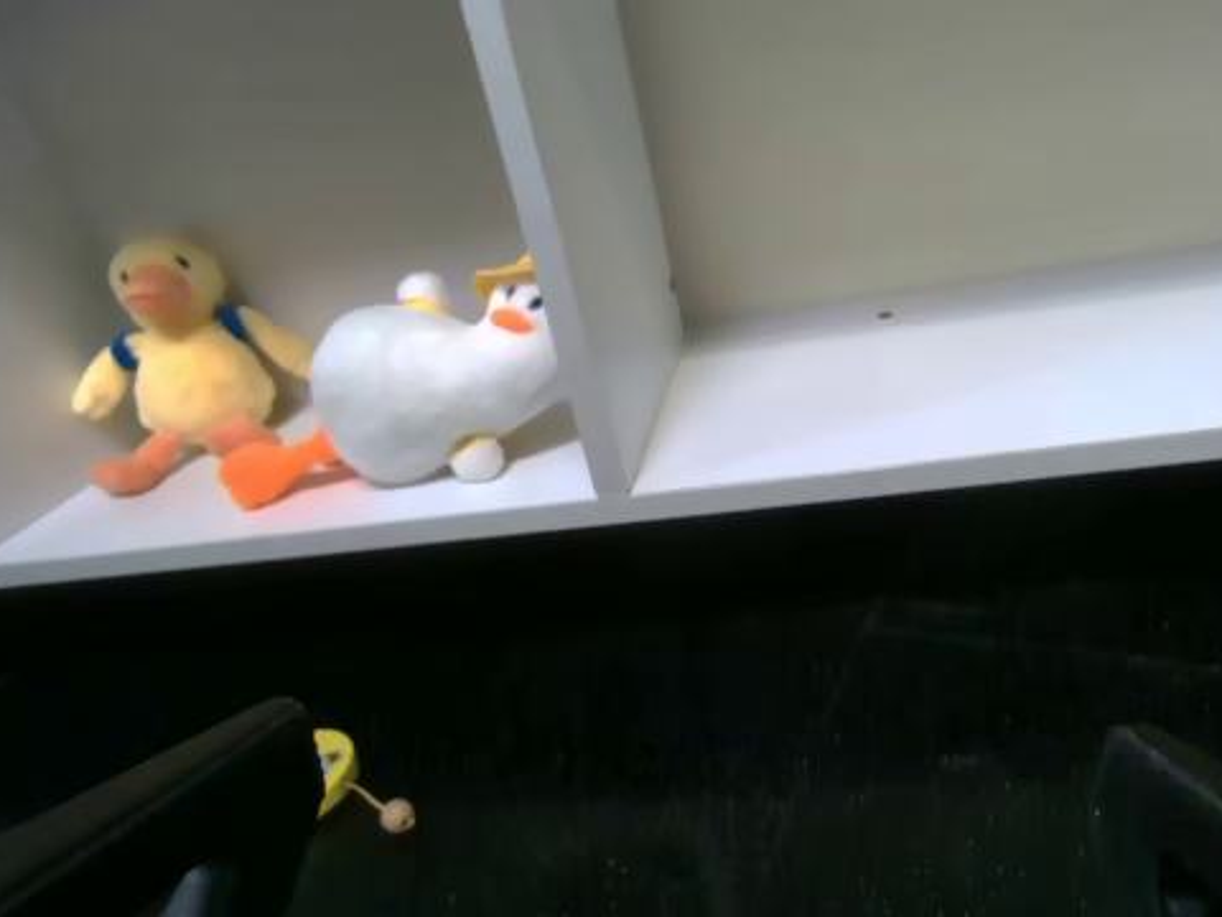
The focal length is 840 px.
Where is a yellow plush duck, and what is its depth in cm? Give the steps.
Location: (202, 390)
Opposite edges: (165, 476), (221, 272)
Apparent size = √((221 - 165)² + (476 - 272)²) = 212 px
Physical size ≈ 11.6 cm
Distance = focal length · physical size / apparent size = 840 · 11.6 / 212 = 46.0 cm
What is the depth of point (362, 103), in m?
0.434
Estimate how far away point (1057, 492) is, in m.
0.418
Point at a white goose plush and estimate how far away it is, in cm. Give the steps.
Location: (428, 383)
Opposite edges: (370, 305), (398, 482)
Apparent size = √((398 - 370)² + (482 - 305)²) = 179 px
Physical size ≈ 7.5 cm
Distance = focal length · physical size / apparent size = 840 · 7.5 / 179 = 35.2 cm
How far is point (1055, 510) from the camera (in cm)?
40.7
